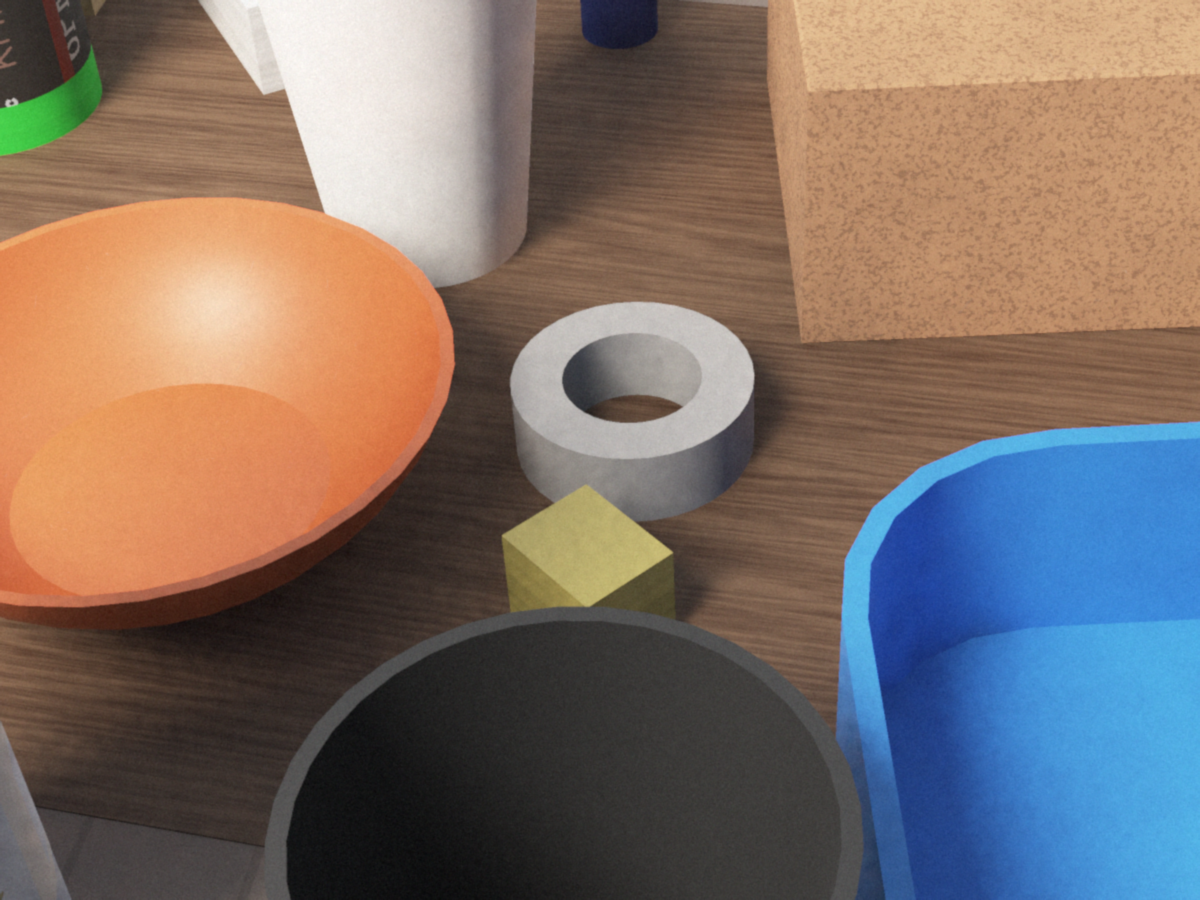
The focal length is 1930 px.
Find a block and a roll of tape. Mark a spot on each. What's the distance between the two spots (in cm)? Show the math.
Block: pixel (587, 560), depth ~ 38.8 cm
Roll of tape: pixel (635, 364), depth ~ 45.7 cm
Offset across the image ~ 4.4 cm
Depth offset = 45.7 - 38.8 = 6.9 cm
Distance = sqrt(offset across the image**2 + depth offset**2) = sqrt(4.4**2 + 6.9**2) = 8.2 cm
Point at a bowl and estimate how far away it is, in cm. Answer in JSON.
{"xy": [201, 404], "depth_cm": 46.3}
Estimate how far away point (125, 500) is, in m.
0.44
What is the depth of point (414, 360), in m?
0.44
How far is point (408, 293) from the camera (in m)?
0.44
